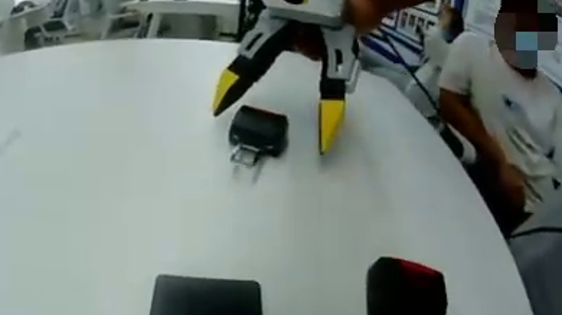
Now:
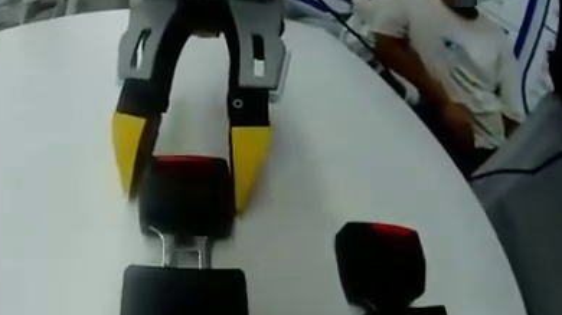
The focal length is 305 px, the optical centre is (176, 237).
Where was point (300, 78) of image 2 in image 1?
[361, 125]
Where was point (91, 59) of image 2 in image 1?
[171, 82]
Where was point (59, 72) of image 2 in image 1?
[141, 89]
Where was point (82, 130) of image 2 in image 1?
[158, 143]
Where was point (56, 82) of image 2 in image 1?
[138, 98]
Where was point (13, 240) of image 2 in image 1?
[83, 225]
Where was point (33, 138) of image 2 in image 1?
[113, 143]
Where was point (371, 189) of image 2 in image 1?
[411, 233]
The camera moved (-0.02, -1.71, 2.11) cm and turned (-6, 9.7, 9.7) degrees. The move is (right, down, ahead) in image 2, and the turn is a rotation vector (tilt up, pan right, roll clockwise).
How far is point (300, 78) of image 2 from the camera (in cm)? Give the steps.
Match in image 1: (361, 125)
Lens distortion: too large to triangulate
Estimated depth ~ 31.4 cm
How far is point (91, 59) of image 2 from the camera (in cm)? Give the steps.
Match in image 1: (171, 82)
Lens distortion: too large to triangulate
Estimated depth ~ 32.4 cm
